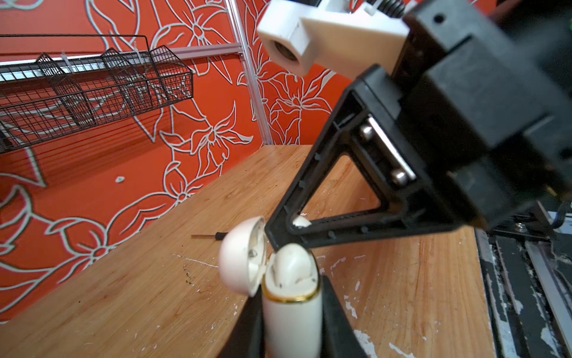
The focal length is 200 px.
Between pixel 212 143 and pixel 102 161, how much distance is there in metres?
0.323

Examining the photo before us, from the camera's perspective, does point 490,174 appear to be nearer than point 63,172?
Yes

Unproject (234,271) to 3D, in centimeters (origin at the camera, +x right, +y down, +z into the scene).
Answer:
(-1.9, 3.1, 6.7)

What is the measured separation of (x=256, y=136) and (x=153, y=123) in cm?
43.8

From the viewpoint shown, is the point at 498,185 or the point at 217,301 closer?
the point at 498,185

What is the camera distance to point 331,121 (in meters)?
0.088

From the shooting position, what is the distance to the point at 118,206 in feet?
1.764

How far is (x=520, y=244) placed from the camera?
28.2 centimetres

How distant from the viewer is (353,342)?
6.4 cm

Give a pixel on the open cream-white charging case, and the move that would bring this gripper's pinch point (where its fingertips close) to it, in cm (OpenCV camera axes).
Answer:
[290, 316], offset (0.1, -0.8, -3.1)

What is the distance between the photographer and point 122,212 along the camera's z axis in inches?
21.43

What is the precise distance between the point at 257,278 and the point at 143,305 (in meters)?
0.396

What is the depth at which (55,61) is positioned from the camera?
16.02 inches

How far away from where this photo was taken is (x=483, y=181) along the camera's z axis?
6.1 centimetres

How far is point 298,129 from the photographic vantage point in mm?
894

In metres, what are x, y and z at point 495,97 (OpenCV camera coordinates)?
(0.054, -0.018, 0.052)

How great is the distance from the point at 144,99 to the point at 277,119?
51.5 cm

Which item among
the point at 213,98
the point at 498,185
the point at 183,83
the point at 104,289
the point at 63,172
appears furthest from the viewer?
the point at 213,98
